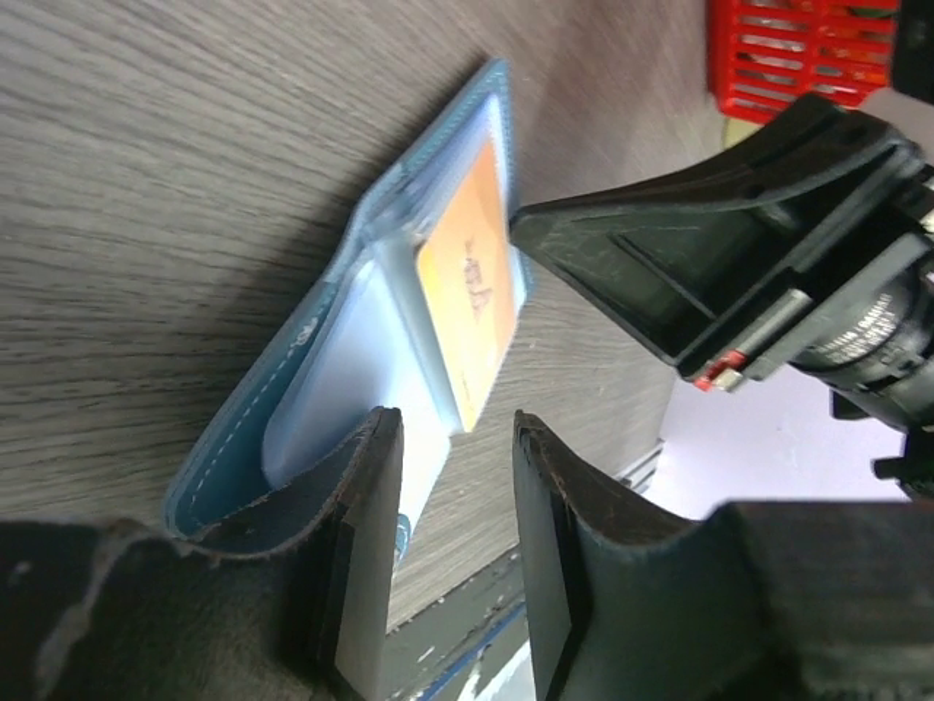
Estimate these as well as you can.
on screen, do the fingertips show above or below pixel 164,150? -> Below
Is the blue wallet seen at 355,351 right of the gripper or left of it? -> Left
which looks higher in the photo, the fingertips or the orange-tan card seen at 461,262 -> The orange-tan card seen at 461,262
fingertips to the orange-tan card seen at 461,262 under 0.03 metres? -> No
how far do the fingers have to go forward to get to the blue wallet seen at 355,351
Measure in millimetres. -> Roughly 10 millimetres
